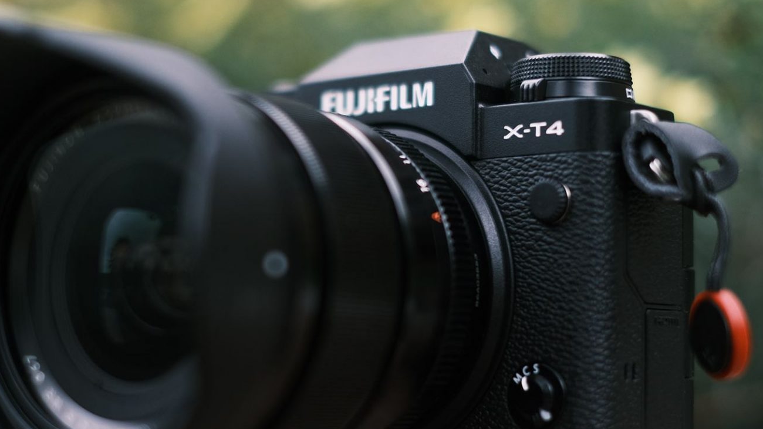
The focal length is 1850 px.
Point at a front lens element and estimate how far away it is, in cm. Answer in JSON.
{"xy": [106, 274], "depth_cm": 34.8}
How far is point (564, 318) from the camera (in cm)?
38.8
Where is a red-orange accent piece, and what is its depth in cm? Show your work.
Position in the image: (732, 328)
Endpoints: (718, 290), (742, 374)
Span in the image = sqrt((742 - 718)^2 + (374 - 290)^2) = 87 px
Physical span ≈ 1.8 cm
Depth = focal length * physical span / span in the image = 1850 * 1.8 / 87 = 38.3 cm
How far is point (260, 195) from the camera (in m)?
0.321
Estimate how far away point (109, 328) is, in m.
0.347
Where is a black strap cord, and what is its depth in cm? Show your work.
Position in the image: (683, 176)
Endpoints: (645, 120), (731, 250)
Span in the image = sqrt((731 - 645)^2 + (250 - 120)^2) = 156 px
Physical span ≈ 3.2 cm
Depth = focal length * physical span / span in the image = 1850 * 3.2 / 156 = 37.9 cm
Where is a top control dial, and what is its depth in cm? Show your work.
Position in the image: (570, 77)
Endpoints: (512, 78), (631, 75)
Span in the image = sqrt((631 - 512)^2 + (78 - 75)^2) = 119 px
Physical span ≈ 2.6 cm
Depth = focal length * physical span / span in the image = 1850 * 2.6 / 119 = 40.4 cm
